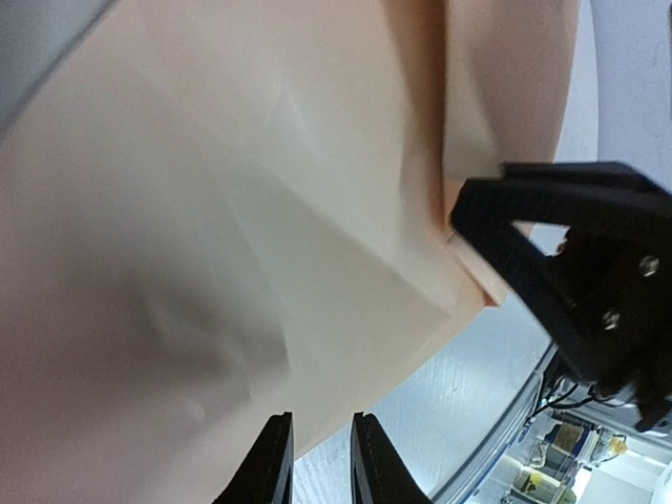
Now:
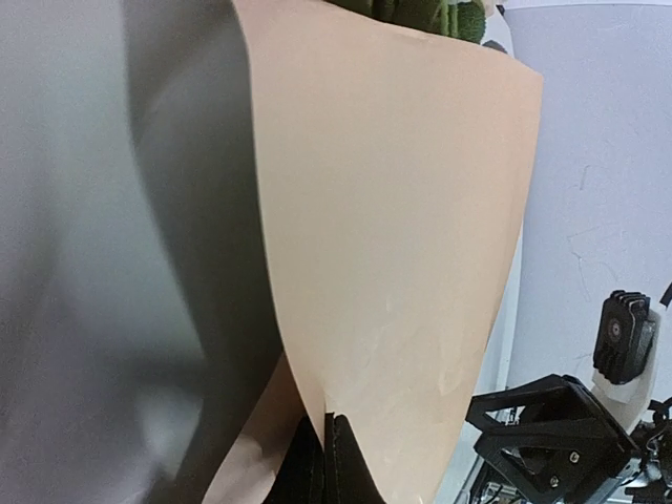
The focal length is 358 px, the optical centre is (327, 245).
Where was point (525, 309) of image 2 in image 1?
hidden
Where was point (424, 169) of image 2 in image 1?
out of view
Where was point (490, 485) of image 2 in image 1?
[563, 377]
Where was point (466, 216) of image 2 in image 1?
out of view
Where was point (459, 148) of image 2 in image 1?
out of view
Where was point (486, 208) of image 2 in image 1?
out of view
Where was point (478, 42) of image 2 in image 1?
out of view
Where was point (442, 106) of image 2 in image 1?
out of view
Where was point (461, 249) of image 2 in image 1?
out of view
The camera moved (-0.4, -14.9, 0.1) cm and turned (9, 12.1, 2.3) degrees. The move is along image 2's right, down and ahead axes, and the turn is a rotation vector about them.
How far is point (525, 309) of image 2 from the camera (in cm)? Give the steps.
In image 1: hidden, so can't triangulate
Estimated depth ~ 61.1 cm
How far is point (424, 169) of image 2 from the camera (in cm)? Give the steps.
In image 1: out of view, so can't triangulate
Estimated depth ~ 12.0 cm
